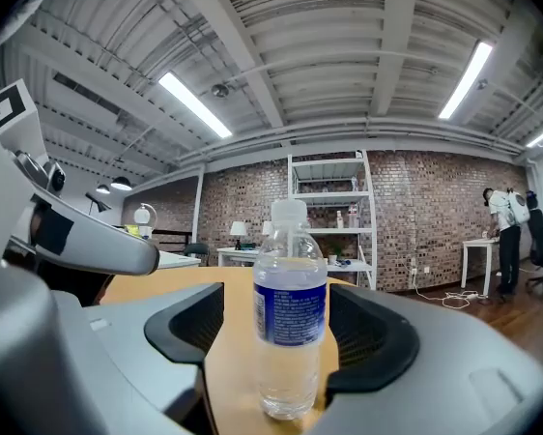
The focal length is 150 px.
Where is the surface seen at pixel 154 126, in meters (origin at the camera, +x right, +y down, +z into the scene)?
(-1.894, -1.450, 1.705)

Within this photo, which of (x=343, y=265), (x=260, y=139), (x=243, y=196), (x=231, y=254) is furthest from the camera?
(x=243, y=196)

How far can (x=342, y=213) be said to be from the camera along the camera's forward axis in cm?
205.2

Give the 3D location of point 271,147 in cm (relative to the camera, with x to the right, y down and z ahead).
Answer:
(-1.2, -137.1, 265.5)

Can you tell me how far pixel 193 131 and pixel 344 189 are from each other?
3.073m

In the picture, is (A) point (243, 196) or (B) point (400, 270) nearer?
(B) point (400, 270)

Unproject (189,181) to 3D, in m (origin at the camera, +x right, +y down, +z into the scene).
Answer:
(-2.043, -0.896, 3.284)

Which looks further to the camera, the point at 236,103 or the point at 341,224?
the point at 236,103

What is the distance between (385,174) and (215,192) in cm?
315.7

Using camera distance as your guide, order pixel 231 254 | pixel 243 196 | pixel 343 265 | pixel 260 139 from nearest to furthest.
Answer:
pixel 343 265
pixel 231 254
pixel 260 139
pixel 243 196

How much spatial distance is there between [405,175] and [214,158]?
3.739 metres

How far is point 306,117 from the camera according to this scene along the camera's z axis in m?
2.174

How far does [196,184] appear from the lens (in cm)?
318.4

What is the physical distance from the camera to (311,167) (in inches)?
70.25

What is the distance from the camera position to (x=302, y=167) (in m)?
1.806

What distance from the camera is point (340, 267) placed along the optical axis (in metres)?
1.435

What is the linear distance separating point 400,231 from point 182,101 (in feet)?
10.892

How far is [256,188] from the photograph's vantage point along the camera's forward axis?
2.631 meters

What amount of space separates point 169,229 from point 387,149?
502.7cm

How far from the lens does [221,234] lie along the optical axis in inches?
108.30

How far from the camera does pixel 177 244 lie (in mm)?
2638

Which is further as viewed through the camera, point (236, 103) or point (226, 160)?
point (226, 160)

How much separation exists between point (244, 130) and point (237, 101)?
71.2 centimetres
